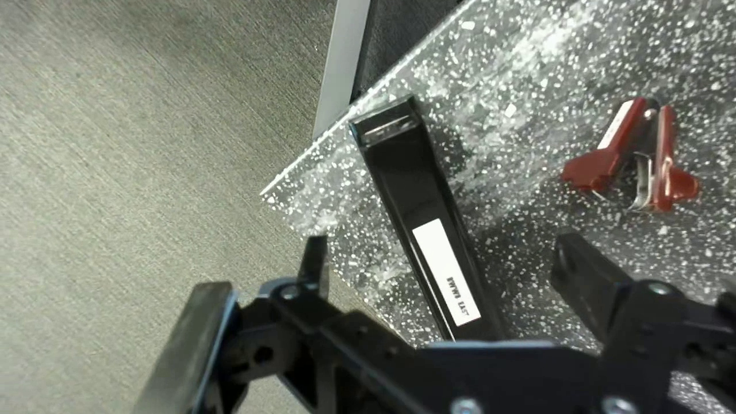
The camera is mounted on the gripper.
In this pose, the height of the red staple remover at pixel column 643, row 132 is 2.4 cm.
